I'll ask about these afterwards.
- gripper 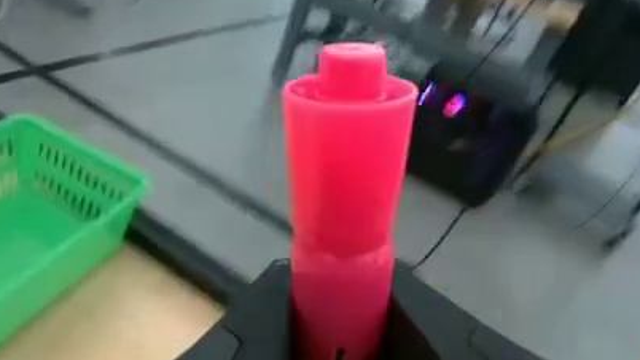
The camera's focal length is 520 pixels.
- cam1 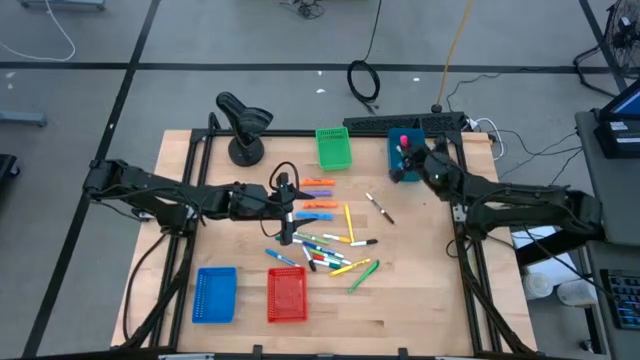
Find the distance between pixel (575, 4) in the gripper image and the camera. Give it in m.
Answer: 2.35
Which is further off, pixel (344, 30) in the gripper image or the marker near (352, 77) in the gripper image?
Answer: pixel (344, 30) in the gripper image
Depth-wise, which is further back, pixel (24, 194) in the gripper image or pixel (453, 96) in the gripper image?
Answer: pixel (453, 96) in the gripper image
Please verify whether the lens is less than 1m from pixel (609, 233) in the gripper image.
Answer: no
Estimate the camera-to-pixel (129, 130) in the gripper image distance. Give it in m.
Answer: 1.91
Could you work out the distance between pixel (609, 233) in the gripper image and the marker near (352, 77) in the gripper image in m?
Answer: 2.84
